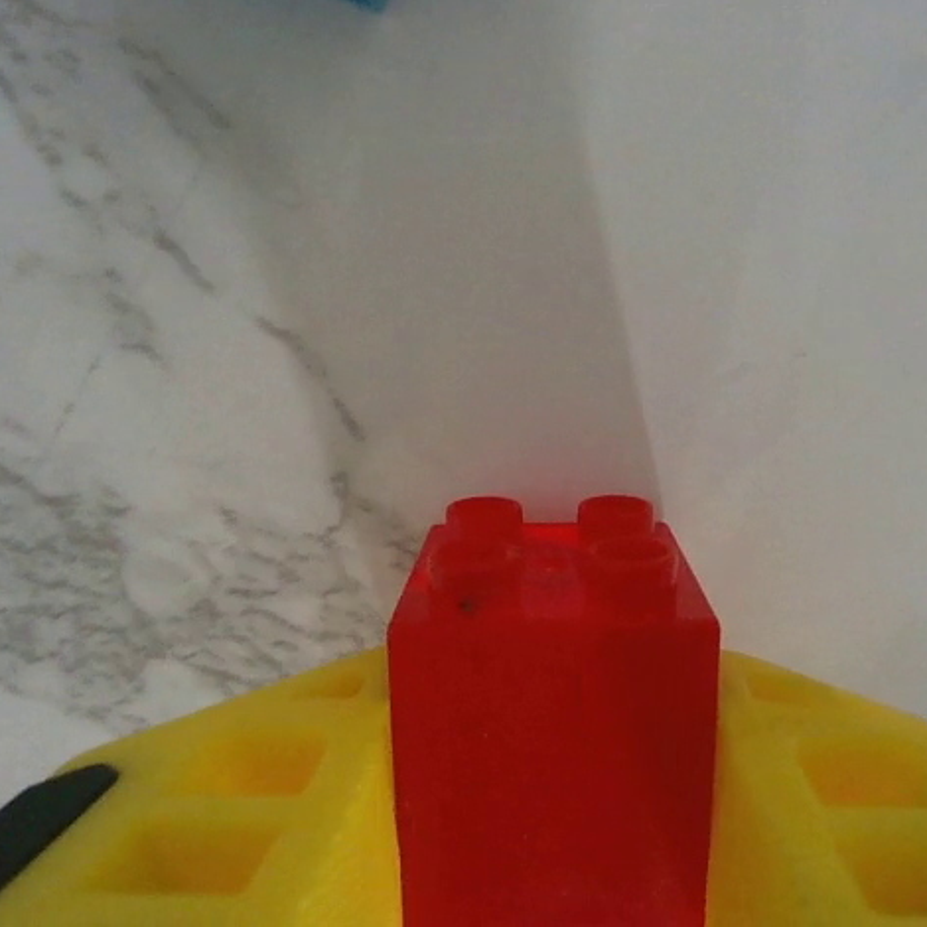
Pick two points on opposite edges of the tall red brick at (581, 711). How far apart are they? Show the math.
True size ≈ 3.1 cm
Edge pixels: (391, 711), (716, 711)
Apparent size = 716 - 391 = 325 px
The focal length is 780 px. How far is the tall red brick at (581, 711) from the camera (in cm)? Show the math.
Depth = focal length * true size / apparent size = 780 * 3.1 / 325 = 7.4 cm
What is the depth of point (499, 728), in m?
0.074
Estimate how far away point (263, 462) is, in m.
0.100
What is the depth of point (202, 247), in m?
0.094
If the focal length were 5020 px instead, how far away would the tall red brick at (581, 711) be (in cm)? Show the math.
Depth = focal length * true size / apparent size = 5020 * 3.1 / 325 = 47.9 cm
